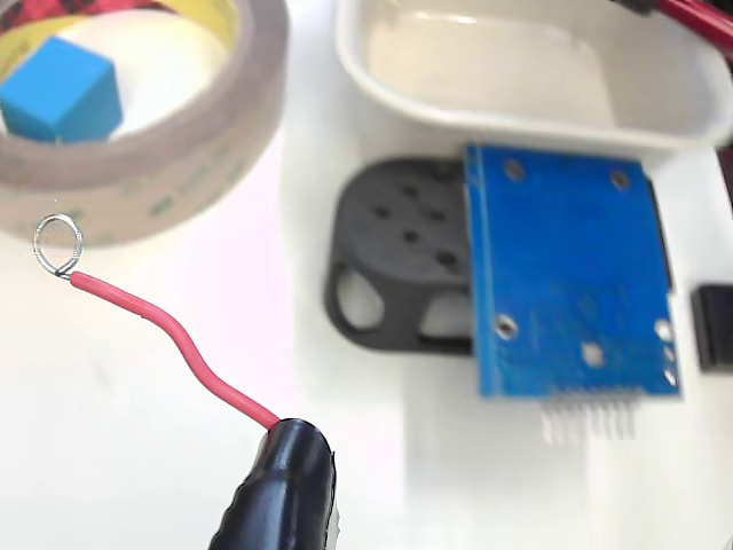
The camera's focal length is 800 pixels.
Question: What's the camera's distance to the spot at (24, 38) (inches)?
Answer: 15.4 in

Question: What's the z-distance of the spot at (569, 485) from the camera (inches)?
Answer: 13.6 in

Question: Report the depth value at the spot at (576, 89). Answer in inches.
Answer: 18.0 in

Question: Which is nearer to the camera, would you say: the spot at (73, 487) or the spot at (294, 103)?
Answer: The spot at (73, 487)

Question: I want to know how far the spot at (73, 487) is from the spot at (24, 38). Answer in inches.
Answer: 10.0 in

